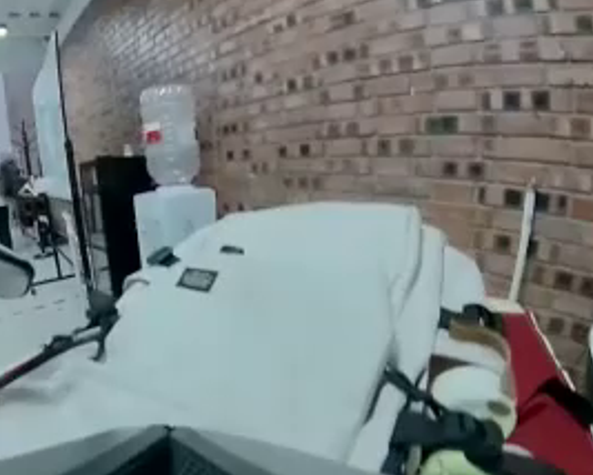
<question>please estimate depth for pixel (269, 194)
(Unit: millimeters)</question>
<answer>around 1414 mm</answer>
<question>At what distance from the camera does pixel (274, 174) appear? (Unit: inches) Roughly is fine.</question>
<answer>around 54 in</answer>
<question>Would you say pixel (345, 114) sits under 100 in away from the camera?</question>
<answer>yes</answer>
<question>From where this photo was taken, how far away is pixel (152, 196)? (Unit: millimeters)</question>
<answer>around 1376 mm</answer>
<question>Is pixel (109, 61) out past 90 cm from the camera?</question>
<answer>yes</answer>
